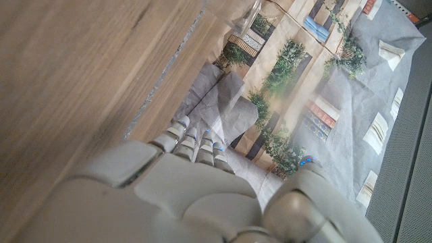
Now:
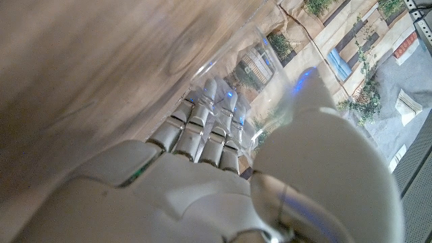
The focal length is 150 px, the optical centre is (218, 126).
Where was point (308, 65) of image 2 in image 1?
[288, 34]
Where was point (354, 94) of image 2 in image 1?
[337, 51]
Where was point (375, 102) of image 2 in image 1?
[359, 55]
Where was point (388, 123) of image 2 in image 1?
[377, 70]
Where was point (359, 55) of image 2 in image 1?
[332, 17]
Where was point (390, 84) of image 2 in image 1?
[368, 37]
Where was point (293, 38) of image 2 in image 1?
[269, 14]
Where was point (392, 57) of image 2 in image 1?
[362, 14]
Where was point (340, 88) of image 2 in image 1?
[323, 48]
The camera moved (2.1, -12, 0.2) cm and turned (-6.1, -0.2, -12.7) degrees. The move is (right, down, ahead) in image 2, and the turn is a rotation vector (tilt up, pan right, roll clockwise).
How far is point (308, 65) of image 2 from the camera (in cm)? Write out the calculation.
Match in image 1: (288, 34)
Lens distortion: small, but non-square pixels can throw off triangulation
Depth by eye ≈ 56.1 cm
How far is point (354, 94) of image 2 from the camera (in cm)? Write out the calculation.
Match in image 1: (337, 51)
Lens distortion: small, but non-square pixels can throw off triangulation
Depth by eye ≈ 59.6 cm
